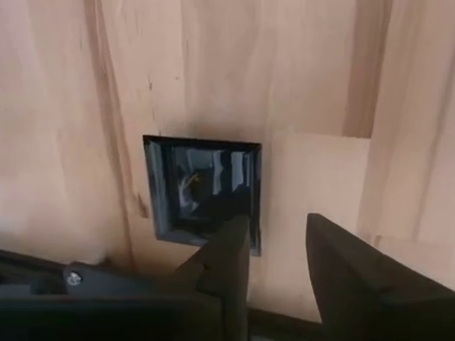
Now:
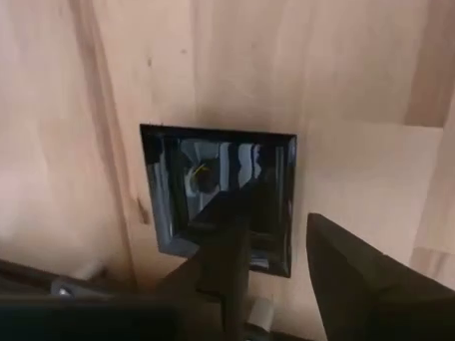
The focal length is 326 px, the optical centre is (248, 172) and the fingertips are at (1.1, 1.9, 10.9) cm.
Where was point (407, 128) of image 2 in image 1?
[345, 138]
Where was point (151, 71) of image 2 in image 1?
[151, 93]
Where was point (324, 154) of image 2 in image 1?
[285, 158]
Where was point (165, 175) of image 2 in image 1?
[162, 177]
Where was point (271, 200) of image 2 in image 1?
[244, 193]
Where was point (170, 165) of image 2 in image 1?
[166, 168]
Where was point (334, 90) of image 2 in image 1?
[291, 109]
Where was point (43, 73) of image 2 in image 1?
[63, 92]
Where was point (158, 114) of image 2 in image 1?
[157, 127]
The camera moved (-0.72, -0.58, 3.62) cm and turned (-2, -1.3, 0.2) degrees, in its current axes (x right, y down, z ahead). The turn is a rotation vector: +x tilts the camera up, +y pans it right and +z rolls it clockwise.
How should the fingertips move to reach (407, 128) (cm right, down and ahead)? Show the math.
Same point in image 1: (345, 138)
Lens distortion: small
With the camera's turn undone = (345, 138) rotated by (2, 1.3, -0.2) degrees = (353, 126)
Shift in x = 353 - 407 = -54 px
Pixels from centre = 353 - 248 = 105 px
Depth = (focal length * move right - pixels from centre * move ahead) / shift = (326 * (-0.72) - 105 * 3.62) / (-54) = (-234.72 - 380.1) / (-54) = -614.82 / (-54) = 11.4 cm
Right of the camera = (x - centre x) * depth / focal length = (407 - 248) * 11.4 / 326 = 5.6 cm
Down from the camera = (y - centre y) * depth / focal length = (128 - 172) * 11.4 / 326 = -1.5 cm
Offset = (right, down, depth) - fingertips = (5.6, -1.5, 11.4) - (1.1, 1.9, 10.9) = (4.5, -3.4, 0.5) cm
Would closing now pinch that exact spot? no
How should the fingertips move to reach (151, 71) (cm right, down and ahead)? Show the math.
Same point in image 1: (151, 93)
Lens distortion: small
With the camera's turn undone = (151, 93) rotated by (2, 1.3, -0.2) degrees = (158, 82)
Shift in y = 82 - 71 = 11 px
Pixels from centre = 82 - 172 = -90 px
Depth = (focal length * move down - pixels from centre * move ahead) / shift = (326 * (-0.58) - (-90) * 3.62) / 11 = (-189.08 - (-325.8)) / 11 = 136.72 / 11 = 12.4 cm
Right of the camera = (x - centre x) * depth / focal length = (151 - 248) * 12.4 / 326 = -3.7 cm
Down from the camera = (y - centre y) * depth / focal length = (71 - 172) * 12.4 / 326 = -3.8 cm
Offset = (right, down, depth) - fingertips = (-3.7, -3.8, 12.4) - (1.1, 1.9, 10.9) = (-4.8, -5.7, 1.5) cm
Would closing now pinch that exact spot? no
